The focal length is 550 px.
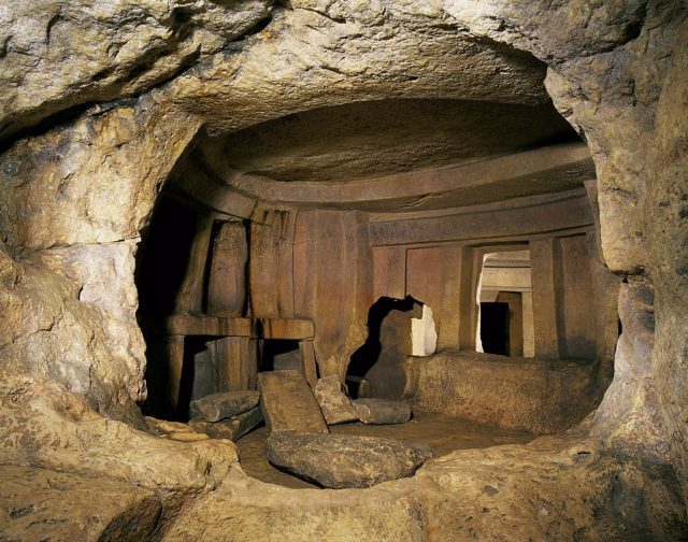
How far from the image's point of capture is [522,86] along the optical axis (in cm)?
268

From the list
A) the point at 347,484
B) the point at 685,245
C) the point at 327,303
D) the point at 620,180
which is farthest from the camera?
the point at 327,303

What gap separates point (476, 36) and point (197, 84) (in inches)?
49.8

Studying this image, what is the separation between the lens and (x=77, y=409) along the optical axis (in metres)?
2.19

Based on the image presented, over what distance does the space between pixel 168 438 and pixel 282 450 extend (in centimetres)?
94

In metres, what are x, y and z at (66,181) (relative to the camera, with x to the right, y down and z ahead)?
(-1.31, -0.42, 2.58)

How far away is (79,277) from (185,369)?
2319 millimetres

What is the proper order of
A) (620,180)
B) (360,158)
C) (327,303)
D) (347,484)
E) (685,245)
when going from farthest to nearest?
(327,303)
(360,158)
(347,484)
(620,180)
(685,245)

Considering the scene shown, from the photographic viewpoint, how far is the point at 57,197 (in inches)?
101

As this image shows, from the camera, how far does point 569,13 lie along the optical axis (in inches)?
76.7

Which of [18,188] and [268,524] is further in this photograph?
[18,188]

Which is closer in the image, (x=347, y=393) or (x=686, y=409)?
(x=686, y=409)

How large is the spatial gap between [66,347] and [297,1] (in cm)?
170

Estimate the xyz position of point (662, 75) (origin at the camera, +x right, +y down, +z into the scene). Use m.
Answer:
(1.11, -0.68, 1.91)

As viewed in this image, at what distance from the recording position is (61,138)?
2.56 meters

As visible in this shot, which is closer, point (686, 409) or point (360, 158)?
point (686, 409)

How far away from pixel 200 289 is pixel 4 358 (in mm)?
2732

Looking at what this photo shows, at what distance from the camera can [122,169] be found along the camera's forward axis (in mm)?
2697

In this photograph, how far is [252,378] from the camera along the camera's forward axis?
5.01 meters

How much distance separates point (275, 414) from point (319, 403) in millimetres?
604

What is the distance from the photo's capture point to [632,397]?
2137 millimetres

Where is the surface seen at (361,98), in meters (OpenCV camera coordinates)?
(0.09, -0.86, 2.74)

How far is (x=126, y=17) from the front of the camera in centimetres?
205
